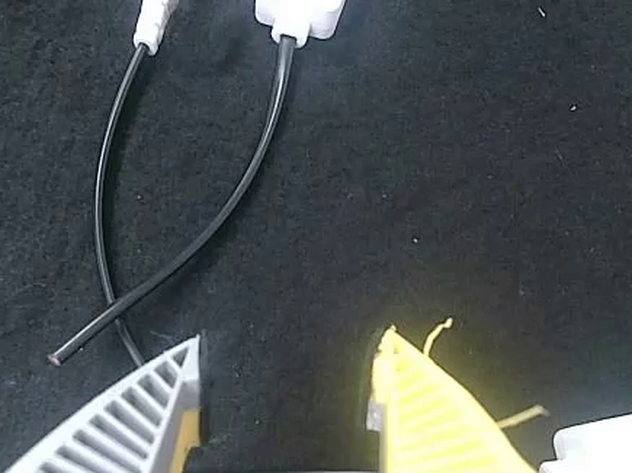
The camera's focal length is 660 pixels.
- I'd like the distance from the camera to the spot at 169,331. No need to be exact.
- 19 centimetres
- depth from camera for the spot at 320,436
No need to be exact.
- 18 centimetres
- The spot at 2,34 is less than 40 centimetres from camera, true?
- Yep
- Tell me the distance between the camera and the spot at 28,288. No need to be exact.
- 19 centimetres
